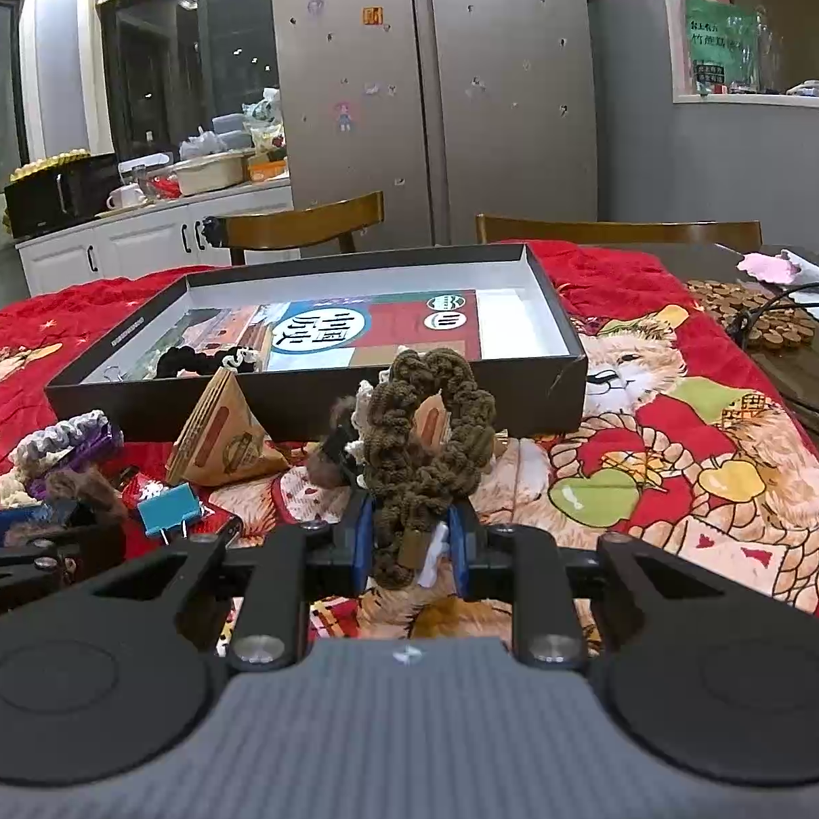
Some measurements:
Q: If my eyes are on the blue binder clip and I'm where the camera is, should I glance right or left to spot the brown crocheted scrunchie?
A) left B) right
A: B) right
Q: If you edit the photo so the brown crocheted scrunchie and the blue binder clip trade places, would the brown crocheted scrunchie then be on the right or left of the blue binder clip?
A) left B) right
A: A) left
Q: To push the box at pixel <533, 362> out of the shot without it ever being centred, should the camera turn right or left?
A) right B) left
A: B) left
Q: To drag the box at pixel <533, 362> toward the centre of the photo, which way should it be pulled, left or right?
A) left B) right
A: A) left
